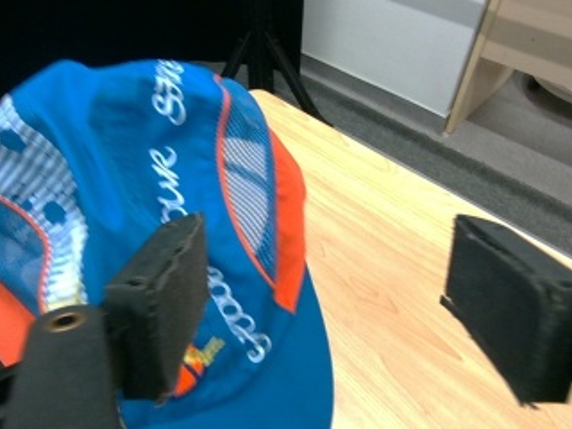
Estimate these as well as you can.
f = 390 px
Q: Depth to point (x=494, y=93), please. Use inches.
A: The depth is 68.7 inches.
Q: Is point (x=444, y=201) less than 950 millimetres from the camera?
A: Yes.
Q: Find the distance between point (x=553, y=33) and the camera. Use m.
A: Somewhere near 1.119 metres.
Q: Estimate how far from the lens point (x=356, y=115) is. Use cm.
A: 165.4 centimetres, roughly.
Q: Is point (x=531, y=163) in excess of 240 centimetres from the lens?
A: No.
